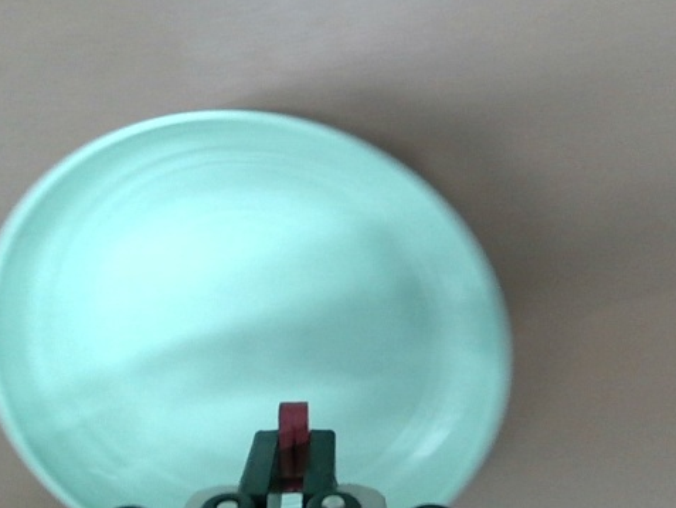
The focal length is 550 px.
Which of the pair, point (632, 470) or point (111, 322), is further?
point (632, 470)

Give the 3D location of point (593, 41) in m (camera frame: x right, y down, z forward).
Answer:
(0.090, -0.075, 0.194)

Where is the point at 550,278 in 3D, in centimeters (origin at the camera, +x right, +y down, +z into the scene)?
(8.6, 1.0, 22.2)

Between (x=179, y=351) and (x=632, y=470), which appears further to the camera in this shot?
(x=632, y=470)

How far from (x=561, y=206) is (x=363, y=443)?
0.13 metres

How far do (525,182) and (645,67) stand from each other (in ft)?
0.19

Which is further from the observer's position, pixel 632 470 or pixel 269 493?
pixel 632 470

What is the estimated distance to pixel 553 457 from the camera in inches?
9.80

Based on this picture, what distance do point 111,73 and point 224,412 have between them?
143mm

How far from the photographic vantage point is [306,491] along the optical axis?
126 mm

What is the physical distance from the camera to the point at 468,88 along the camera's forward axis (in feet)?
0.65

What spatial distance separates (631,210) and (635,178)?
1.3 centimetres

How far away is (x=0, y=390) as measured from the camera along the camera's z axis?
210 mm

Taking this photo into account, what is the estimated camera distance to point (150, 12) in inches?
7.52

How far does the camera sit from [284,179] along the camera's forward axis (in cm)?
20.1

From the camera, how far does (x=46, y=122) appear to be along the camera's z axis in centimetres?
20.3

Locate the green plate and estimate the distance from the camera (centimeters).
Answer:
[153, 192], 20.3 centimeters

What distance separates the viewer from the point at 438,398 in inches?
8.80
